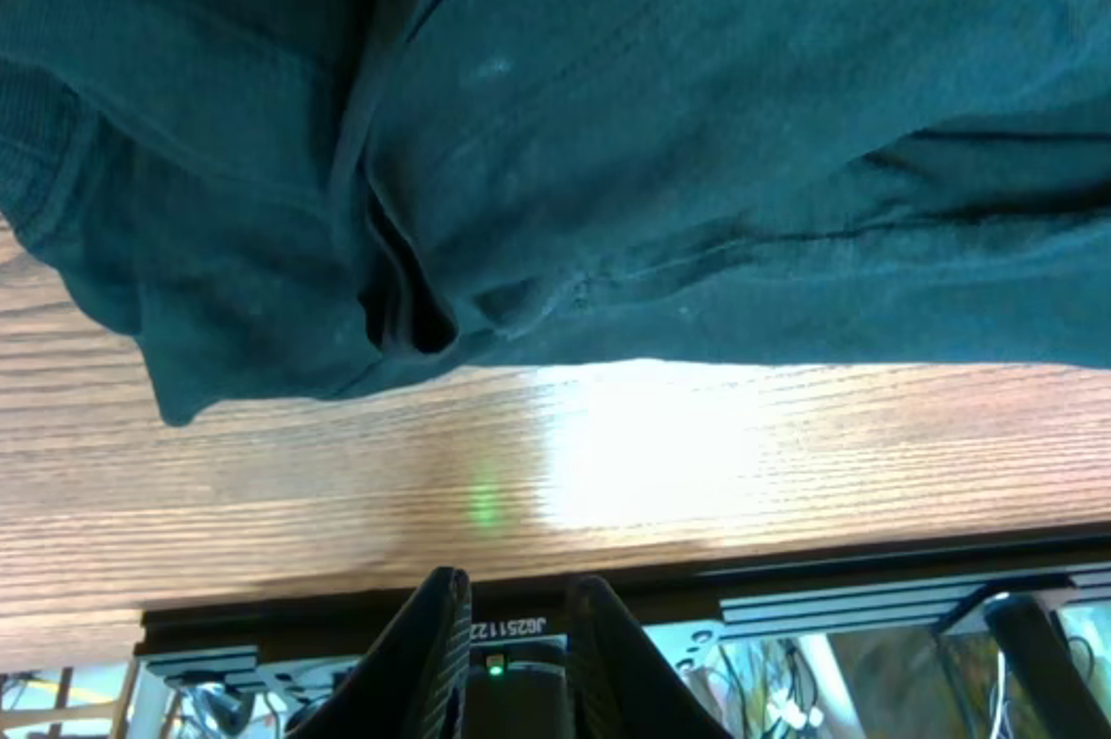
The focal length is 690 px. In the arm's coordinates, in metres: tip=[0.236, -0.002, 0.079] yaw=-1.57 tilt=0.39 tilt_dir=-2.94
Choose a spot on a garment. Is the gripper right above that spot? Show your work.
Garment: at (362, 183)
Where the gripper would land: (491, 257)
Offset right in the picture ≈ -0.024 m
Offset up in the picture ≈ 0.015 m
Picture right, in the arm's axes = (cos(yaw), sin(yaw)) = (cos(-1.57), sin(-1.57)) = (0.001, -1.000)
Picture up, in the arm's axes = (-sin(yaw), cos(yaw)) = (1.000, 0.001)
Move = offset right × picture right + offset up × picture up = -0.024 × (0.001, -1.000) + 0.015 × (1.000, 0.001) = (0.015, 0.024) m
Goal = tip + move = (0.236, -0.002) + (0.015, 0.024) = (0.251, 0.022) m
Length of the move = √(0.015² + 0.024²) = 0.028 m
Lined up (within 0.02 m)? 0.028 ≥ 0.02, so no
